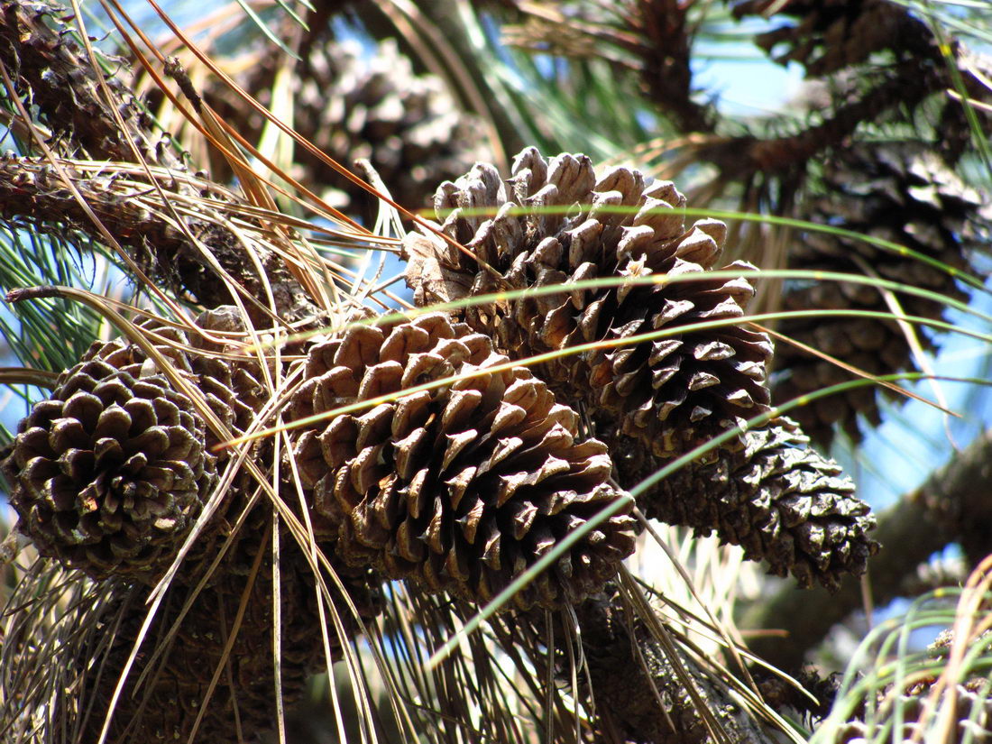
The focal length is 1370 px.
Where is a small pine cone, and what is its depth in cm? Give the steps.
Position in the image: (594, 249)
Opposite edges: (443, 184), (766, 407)
Size in the image = √((766 - 443)² + (407 - 184)²) = 393 px
Physical size ≈ 9.0 cm
Depth = focal length × physical size / size in the image = 1370 × 9.0 / 393 = 31.4 cm
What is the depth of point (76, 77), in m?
0.33
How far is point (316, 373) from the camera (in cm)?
30.8
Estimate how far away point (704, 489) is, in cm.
33.0
